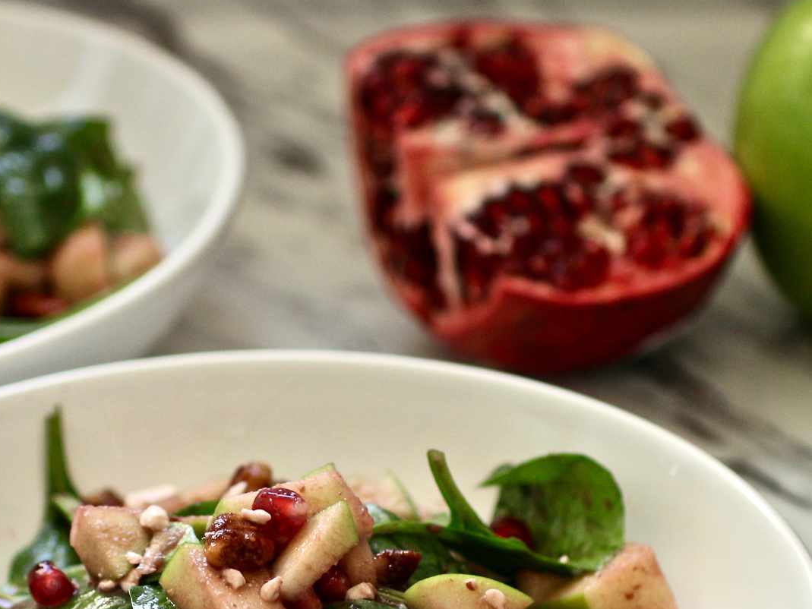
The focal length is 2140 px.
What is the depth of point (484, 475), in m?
0.424
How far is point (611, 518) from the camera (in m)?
0.390
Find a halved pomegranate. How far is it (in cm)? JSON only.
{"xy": [538, 189], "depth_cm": 50.3}
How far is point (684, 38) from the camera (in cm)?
66.1
